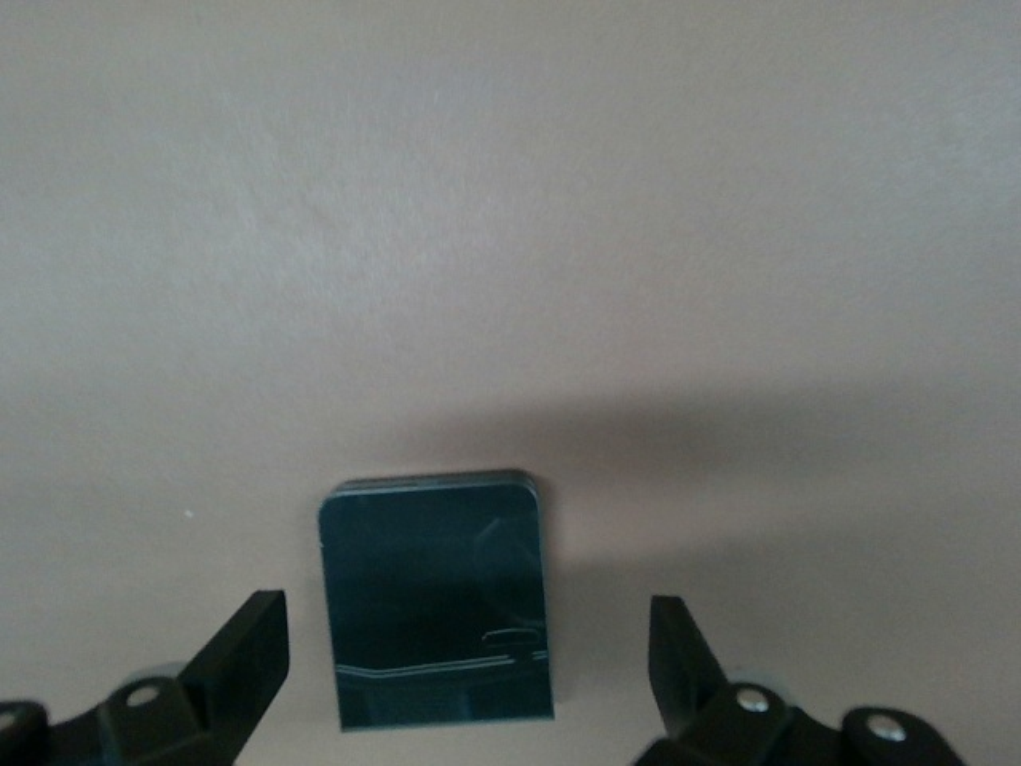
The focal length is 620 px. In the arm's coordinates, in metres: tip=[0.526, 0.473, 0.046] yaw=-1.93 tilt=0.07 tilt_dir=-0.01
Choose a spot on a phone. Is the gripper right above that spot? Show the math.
Phone: pixel (431, 557)
Spot straight below the gripper: (482, 563)
Error right in the picture ~ -0.017 m
Error up in the picture ~ 0.002 m
Picture right, in the arm's axes = (cos(yaw), sin(yaw)) = (cos(-1.93), sin(-1.93)) = (-0.352, -0.936)
Picture up, in the arm's axes = (-sin(yaw), cos(yaw)) = (0.936, -0.352)
Move = error right * picture right + error up * picture up = -0.017 * (-0.352, -0.936) + 0.002 * (0.936, -0.352) = (0.008, 0.015) m
New position = tip + move = (0.526, 0.473) + (0.008, 0.015) = (0.534, 0.488) m
Distance to move = sqrt(0.008**2 + 0.015**2) = 0.017 m
Lined up (within 0.02 m)? 0.017 < 0.02, so yes
